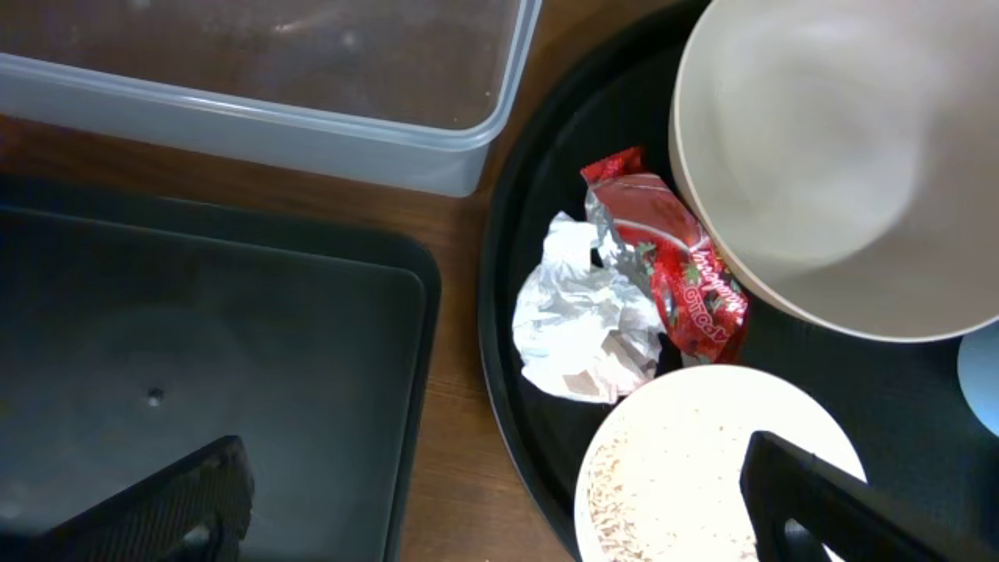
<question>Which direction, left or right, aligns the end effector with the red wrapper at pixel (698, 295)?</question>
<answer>right</answer>
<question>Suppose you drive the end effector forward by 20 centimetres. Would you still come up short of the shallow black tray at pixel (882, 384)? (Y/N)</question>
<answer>N</answer>
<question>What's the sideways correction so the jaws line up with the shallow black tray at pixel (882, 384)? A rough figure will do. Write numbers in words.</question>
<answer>right twenty-one centimetres</answer>
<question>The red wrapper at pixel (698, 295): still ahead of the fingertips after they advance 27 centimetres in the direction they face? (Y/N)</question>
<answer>N</answer>
